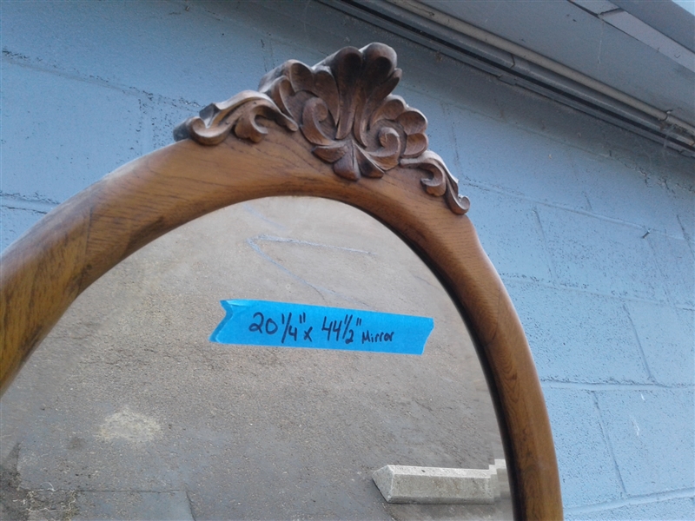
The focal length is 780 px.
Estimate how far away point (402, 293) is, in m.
0.827
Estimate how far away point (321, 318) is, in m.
0.778
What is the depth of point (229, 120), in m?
0.707
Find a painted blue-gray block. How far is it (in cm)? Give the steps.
Location: (578, 335)
Opposite edges: (505, 283), (647, 377)
Span in pixels = √((647 - 505)² + (377 - 283)²) = 170 px
True span ≈ 30.4 cm
Depth = focal length · true span / span in pixels = 780 · 30.4 / 170 = 139.5 cm
